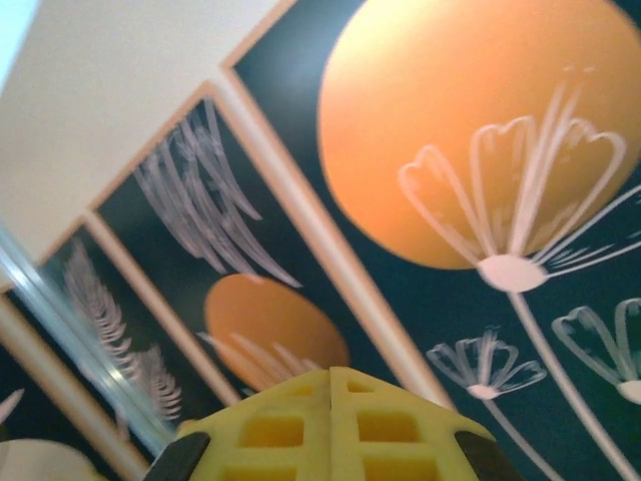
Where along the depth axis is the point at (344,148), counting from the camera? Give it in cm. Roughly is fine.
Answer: 39 cm
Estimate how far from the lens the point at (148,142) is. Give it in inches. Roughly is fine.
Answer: 19 in
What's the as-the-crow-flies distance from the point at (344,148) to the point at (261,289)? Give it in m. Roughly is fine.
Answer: 0.23 m
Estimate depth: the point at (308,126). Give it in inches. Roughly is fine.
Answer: 15 in
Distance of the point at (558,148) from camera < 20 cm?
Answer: nope
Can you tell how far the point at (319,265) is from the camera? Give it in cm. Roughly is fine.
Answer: 46 cm
